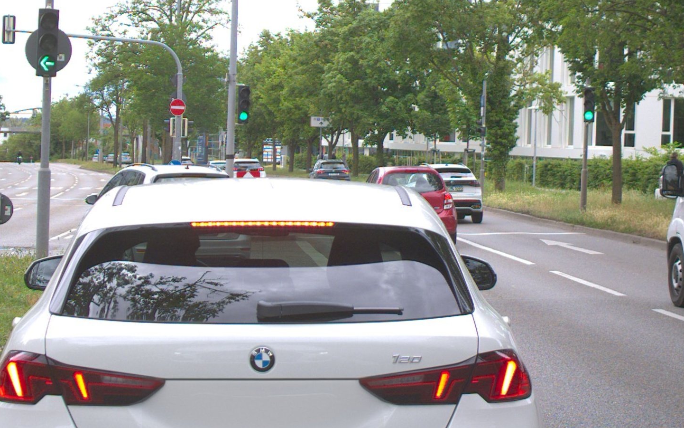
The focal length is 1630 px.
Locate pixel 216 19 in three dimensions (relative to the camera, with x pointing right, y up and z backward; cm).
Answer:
(-595, 917, -7692)

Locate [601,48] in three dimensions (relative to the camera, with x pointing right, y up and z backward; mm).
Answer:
(6905, 4365, -43387)

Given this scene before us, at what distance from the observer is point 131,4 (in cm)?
7619

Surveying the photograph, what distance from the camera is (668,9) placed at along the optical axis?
124 ft

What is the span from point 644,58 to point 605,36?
740 centimetres

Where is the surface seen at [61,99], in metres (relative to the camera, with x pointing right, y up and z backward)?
(-3.59, 1.46, -20.70)

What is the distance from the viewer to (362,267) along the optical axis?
469cm

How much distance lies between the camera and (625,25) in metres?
36.5

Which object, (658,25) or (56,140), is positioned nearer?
(56,140)

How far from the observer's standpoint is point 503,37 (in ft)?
203

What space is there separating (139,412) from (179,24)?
6033 cm

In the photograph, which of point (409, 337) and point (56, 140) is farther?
point (56, 140)

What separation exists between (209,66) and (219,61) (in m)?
0.80

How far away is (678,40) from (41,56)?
19116 millimetres

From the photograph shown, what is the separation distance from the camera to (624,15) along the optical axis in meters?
38.8

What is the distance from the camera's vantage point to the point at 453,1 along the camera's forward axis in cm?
6501

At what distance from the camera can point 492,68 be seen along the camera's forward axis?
63.6 meters

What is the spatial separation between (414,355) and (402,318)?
0.55 ft

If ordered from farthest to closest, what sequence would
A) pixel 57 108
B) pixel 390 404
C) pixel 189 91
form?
pixel 189 91 → pixel 57 108 → pixel 390 404

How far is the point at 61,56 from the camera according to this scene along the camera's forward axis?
20.4 meters

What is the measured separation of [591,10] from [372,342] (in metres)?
32.9

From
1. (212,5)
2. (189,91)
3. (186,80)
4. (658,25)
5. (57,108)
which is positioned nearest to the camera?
(57,108)

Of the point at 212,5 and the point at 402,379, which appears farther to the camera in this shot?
the point at 212,5
